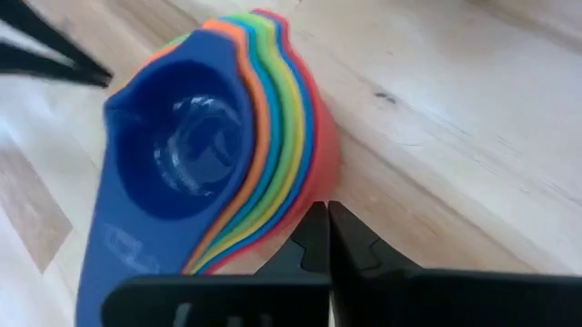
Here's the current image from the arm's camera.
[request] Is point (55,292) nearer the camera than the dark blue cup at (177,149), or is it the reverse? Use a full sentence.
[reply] Between point (55,292) and the dark blue cup at (177,149), the one closer to the camera is the dark blue cup at (177,149).
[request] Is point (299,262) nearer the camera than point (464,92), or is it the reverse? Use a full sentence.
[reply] Between point (299,262) and point (464,92), the one closer to the camera is point (299,262).
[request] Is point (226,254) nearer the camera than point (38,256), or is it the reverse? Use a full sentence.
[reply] Between point (226,254) and point (38,256), the one closer to the camera is point (226,254).
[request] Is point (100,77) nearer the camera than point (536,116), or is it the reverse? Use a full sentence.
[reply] Between point (100,77) and point (536,116), the one closer to the camera is point (536,116).
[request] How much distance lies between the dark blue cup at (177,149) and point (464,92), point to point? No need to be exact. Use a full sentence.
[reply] The distance from the dark blue cup at (177,149) to point (464,92) is 12 centimeters.
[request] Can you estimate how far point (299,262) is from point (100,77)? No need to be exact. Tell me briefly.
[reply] From point (100,77) to point (299,262) it is 14 centimeters.
